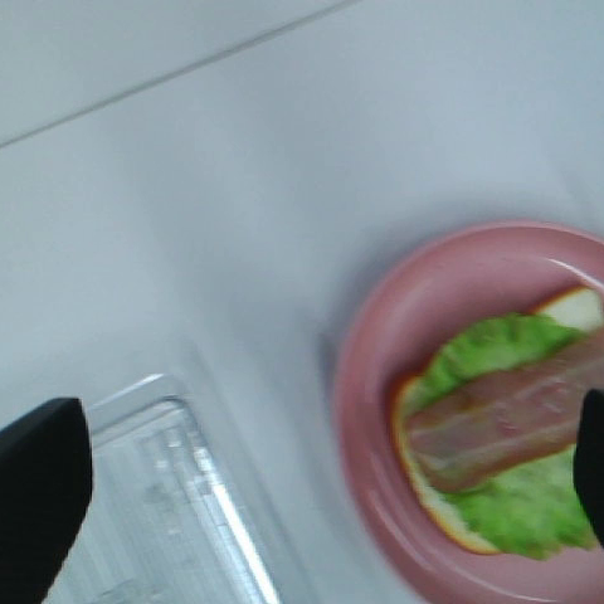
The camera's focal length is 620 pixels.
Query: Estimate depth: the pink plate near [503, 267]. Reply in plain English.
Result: Depth: 33.8 cm.
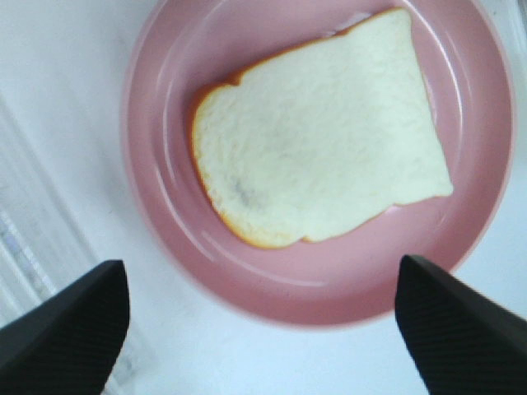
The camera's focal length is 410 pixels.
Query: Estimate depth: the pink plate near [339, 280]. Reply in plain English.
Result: Depth: 24.0 cm.
